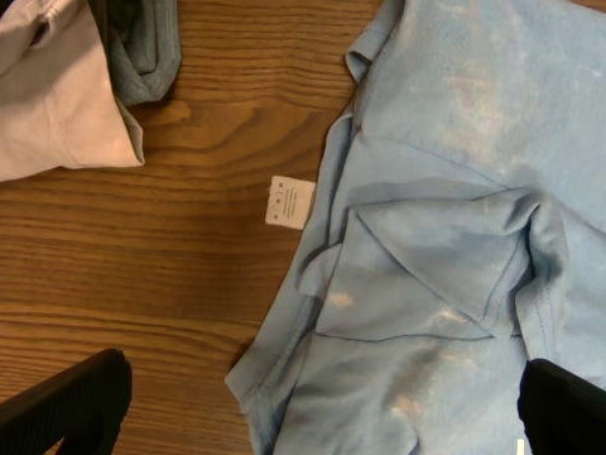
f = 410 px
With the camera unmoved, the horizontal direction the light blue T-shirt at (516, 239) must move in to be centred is left.
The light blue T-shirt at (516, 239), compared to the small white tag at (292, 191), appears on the right side in the image.
